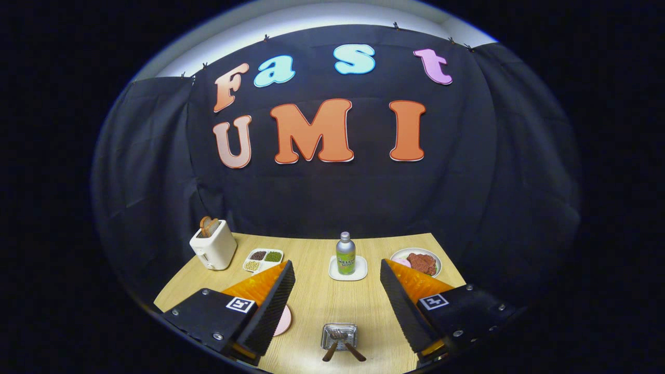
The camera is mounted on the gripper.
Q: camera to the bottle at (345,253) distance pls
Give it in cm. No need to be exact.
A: The bottle at (345,253) sits 47 cm from the camera.
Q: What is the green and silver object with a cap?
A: It's a bottle.
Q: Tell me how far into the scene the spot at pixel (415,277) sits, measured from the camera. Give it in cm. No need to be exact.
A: Seen from the camera, the spot at pixel (415,277) lies at a depth of 10 cm.
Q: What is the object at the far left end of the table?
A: It's a white toaster with bread sticking out of it.
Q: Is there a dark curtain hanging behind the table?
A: Yes, a dark curtain hangs behind the table.
